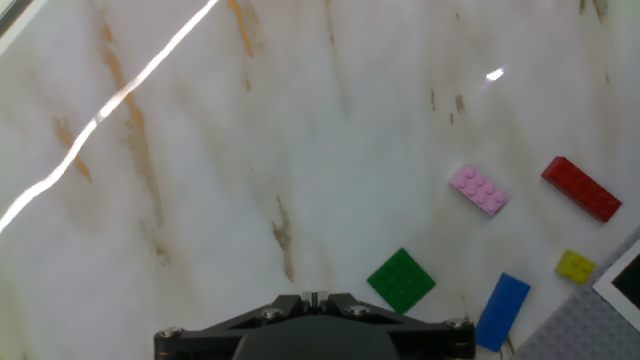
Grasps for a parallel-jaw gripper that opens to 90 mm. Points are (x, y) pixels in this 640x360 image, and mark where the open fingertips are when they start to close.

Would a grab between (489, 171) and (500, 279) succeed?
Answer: No

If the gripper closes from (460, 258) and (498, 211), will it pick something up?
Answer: No

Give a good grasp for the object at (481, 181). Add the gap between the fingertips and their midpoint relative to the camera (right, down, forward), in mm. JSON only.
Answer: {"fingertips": [[456, 212], [495, 165]], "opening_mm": 39, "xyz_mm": [99, 8, 292]}

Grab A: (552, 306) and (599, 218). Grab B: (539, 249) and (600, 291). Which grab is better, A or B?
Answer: B

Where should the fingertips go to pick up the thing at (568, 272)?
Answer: [[547, 251], [598, 281]]

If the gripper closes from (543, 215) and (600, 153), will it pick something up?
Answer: Yes

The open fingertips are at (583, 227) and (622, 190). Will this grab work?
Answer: Yes

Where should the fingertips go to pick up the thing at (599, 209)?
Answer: [[559, 212], [597, 165]]

